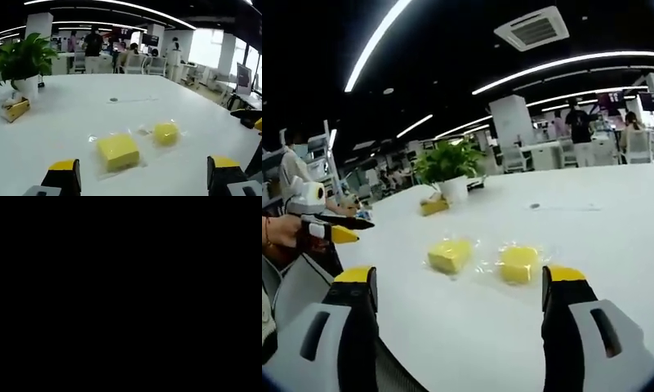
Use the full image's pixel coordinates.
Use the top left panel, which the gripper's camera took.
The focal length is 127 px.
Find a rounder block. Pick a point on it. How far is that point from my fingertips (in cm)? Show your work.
Where the fingertips would meet: pixel (140, 149), depth ≈ 12.4 cm
Rounder block: pixel (166, 133), depth ≈ 37.1 cm
Forward = object depth - fingertip depth = 37.1 - 12.4 = 24.7 cm
Right of the fingertips ≈ 7.0 cm
Down from the fingertips ≈ 4.9 cm
Straight-line distance = √(forward² + right² + down²) = √(24.7² + 7.0² + 4.9²) = 26.1 cm
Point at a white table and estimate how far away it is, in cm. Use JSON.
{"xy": [69, 113], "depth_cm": 44.1}
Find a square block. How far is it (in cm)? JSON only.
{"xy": [117, 152], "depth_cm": 26.8}
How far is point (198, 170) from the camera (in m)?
0.285
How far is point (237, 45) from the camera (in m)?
3.537
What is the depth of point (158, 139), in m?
0.384
